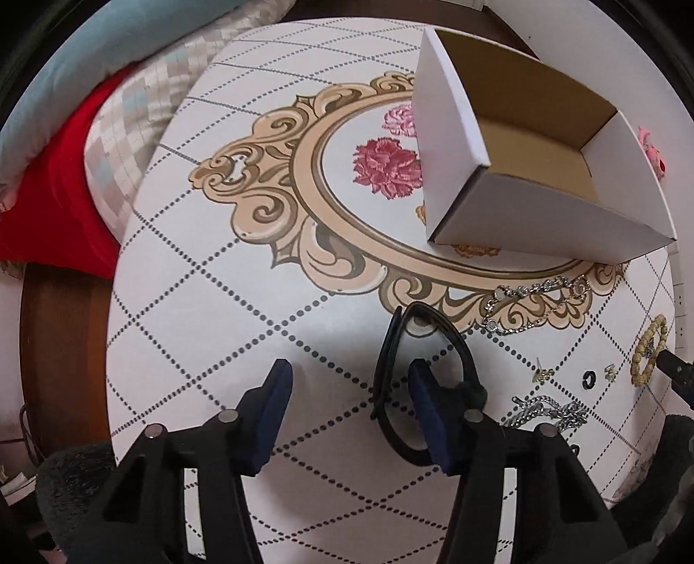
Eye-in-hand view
Q1. In this picture, how far from the camera is pixel [559, 286]? A rough figure will do.
A1. 13 cm

Q2. Pixel [276, 255] and pixel [546, 198]: which one is nearer to the camera?
A2. pixel [546, 198]

Q3. What's the length of the vector from pixel [358, 329] to pixel [363, 119]? A rough figure will do.
A3. 14 cm

Q4. What's the depth to pixel [433, 159]? A rough figure will do.
A4. 12 cm

Q5. how far is it pixel [546, 198] to pixel [433, 159]
A rough figure will do.
A5. 6 cm

Q6. What distance separates pixel [276, 255] from pixel [559, 286]? A rough figure will do.
A6. 18 cm

Q7. From the camera's viewpoint, is pixel [363, 119] closer in than pixel [358, 329]? Reply YES or NO.
A7. NO

Q8. camera to pixel [371, 472] distance pls
A rough figure will do.
A8. 12 cm

